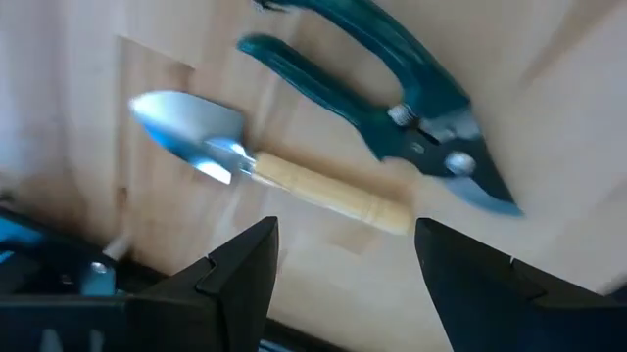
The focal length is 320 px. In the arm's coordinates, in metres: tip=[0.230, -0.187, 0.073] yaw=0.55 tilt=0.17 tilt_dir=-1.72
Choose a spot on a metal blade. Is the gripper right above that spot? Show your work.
Metal blade: pixel (183, 120)
Where the gripper would land: (348, 151)
Gap right in the picture ≈ -0.095 m
Gap up in the picture ≈ 0.015 m
Picture right, in the arm's axes = (cos(yaw), sin(yaw)) = (cos(0.55), sin(0.55)) = (0.853, 0.523)
Picture up, in the arm's axes = (-sin(yaw), cos(yaw)) = (-0.523, 0.853)
Move = gap right × picture right + gap up × picture up = -0.095 × (0.853, 0.523) + 0.015 × (-0.523, 0.853) = (-0.089, -0.037) m
New position = tip + move = (0.230, -0.187) + (-0.089, -0.037) = (0.141, -0.224) m
Length of the move = √((-0.089)² + (-0.037)²) = 0.096 m
Lined up (within 0.02 m)? 0.096 ≥ 0.02, so no
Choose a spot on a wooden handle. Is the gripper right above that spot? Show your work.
Wooden handle: pixel (316, 189)
Where the gripper would land: (348, 151)
Gap right in the picture ≈ -0.017 m
Gap up in the picture ≈ -0.020 m
Picture right, in the arm's axes = (cos(yaw), sin(yaw)) = (cos(0.55), sin(0.55)) = (0.853, 0.523)
Picture up, in the arm's axes = (-sin(yaw), cos(yaw)) = (-0.523, 0.853)
Move = gap right × picture right + gap up × picture up = -0.017 × (0.853, 0.523) + (-0.020) × (-0.523, 0.853) = (-0.004, -0.026) m
New position = tip + move = (0.230, -0.187) + (-0.004, -0.026) = (0.226, -0.213) m
Length of the move = √((-0.004)² + (-0.026)²) = 0.026 m
Lined up (within 0.02 m)? 0.026 ≥ 0.02, so no
